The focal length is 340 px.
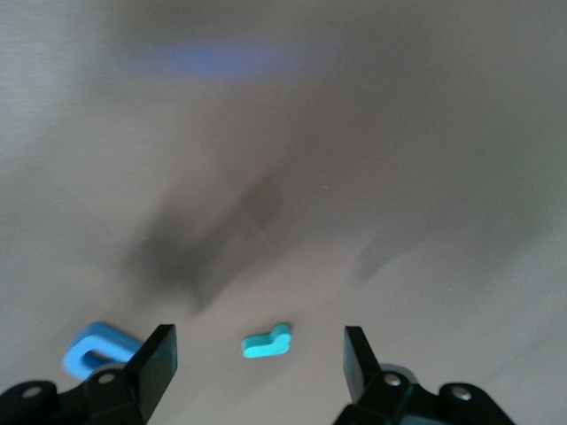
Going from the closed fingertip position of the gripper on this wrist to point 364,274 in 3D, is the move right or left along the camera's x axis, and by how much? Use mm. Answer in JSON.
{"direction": "right", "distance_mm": 55}

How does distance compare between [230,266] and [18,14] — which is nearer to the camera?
[18,14]

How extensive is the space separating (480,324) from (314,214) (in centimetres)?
17.0

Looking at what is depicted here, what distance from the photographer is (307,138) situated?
146 millimetres

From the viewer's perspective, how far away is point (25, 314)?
0.508 ft

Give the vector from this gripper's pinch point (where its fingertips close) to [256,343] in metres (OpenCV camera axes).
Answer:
(-0.006, 0.014, 0.030)

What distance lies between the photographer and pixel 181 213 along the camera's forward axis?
0.489 ft

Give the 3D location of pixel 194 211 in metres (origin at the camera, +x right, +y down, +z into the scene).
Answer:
(-0.040, -0.001, 0.150)

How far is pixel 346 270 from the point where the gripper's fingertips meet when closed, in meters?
0.058

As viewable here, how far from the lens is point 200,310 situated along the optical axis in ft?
0.584

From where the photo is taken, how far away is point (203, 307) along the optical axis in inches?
7.00

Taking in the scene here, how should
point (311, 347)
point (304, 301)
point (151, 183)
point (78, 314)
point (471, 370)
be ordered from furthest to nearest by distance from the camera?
point (471, 370) > point (311, 347) > point (304, 301) > point (78, 314) > point (151, 183)

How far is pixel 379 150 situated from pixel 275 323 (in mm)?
111

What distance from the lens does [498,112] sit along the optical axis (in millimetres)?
162

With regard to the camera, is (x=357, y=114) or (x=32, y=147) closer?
(x=32, y=147)

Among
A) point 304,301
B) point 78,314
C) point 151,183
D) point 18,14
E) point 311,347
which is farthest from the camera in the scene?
point 311,347

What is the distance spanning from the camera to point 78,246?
0.476 feet

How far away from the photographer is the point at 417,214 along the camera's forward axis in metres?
0.181

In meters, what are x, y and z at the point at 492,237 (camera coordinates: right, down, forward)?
(0.124, 0.014, 0.204)

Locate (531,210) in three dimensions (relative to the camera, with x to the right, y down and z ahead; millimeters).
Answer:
(145, -2, 200)

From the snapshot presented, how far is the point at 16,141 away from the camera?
12.0 cm

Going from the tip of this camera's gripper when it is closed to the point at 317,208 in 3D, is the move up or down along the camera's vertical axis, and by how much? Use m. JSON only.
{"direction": "up", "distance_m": 0.062}

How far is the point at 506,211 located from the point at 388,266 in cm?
7.6

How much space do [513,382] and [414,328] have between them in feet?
0.519

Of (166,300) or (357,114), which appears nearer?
(357,114)

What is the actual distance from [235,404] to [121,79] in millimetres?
203

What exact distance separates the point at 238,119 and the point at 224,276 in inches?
3.08
